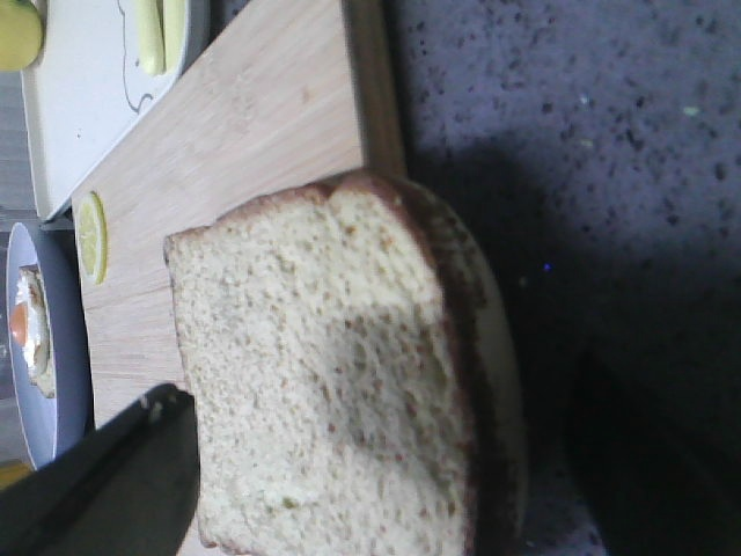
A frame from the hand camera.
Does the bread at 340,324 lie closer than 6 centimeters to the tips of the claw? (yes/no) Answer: yes
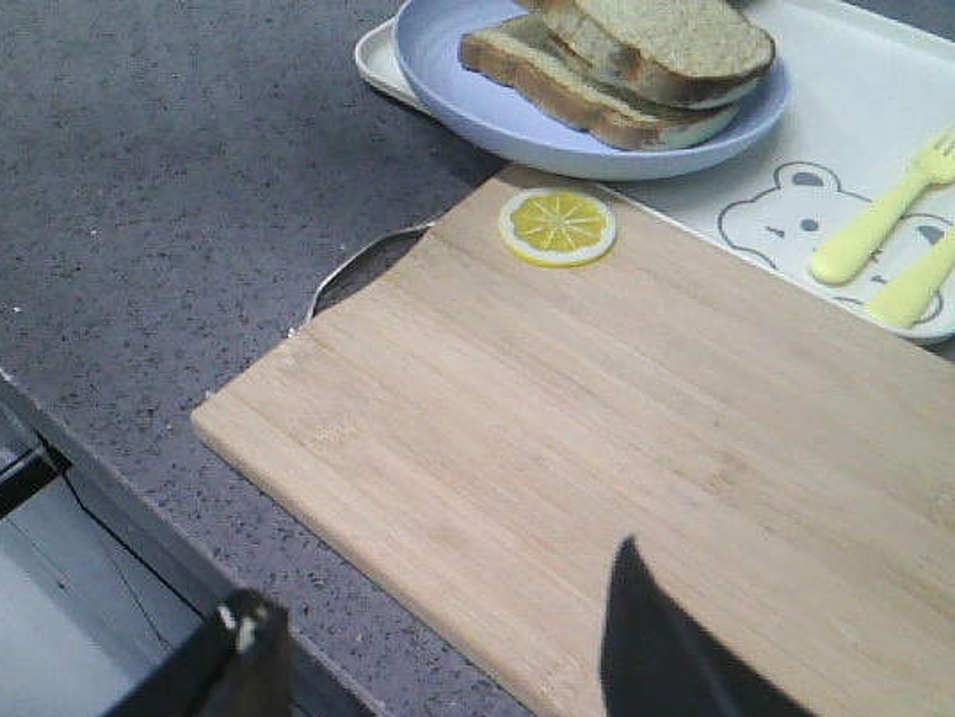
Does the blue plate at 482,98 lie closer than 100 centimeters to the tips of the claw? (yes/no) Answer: yes
